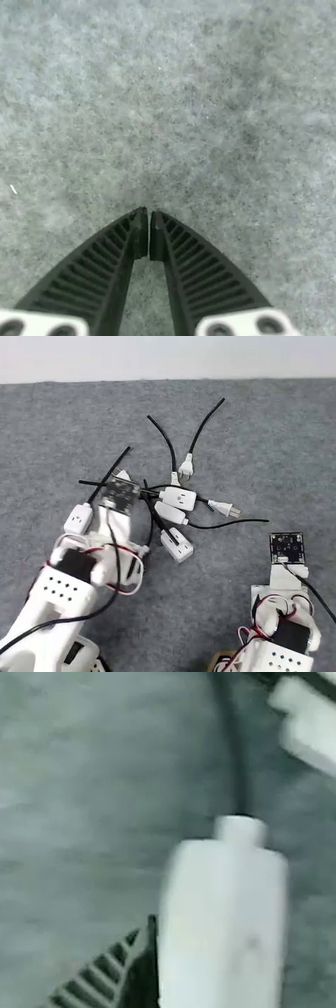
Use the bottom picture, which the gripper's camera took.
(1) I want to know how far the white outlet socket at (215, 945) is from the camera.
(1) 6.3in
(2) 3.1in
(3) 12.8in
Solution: (1) 6.3in
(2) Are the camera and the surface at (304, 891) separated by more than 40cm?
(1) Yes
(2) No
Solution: (2) No
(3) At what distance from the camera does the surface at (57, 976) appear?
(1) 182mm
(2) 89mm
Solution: (1) 182mm
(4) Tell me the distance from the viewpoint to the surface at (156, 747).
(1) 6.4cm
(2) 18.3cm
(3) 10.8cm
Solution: (2) 18.3cm
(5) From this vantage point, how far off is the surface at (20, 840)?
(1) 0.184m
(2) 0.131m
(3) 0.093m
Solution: (1) 0.184m
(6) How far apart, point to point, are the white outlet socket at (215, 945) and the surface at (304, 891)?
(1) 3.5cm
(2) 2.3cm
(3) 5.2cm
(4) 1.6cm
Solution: (1) 3.5cm
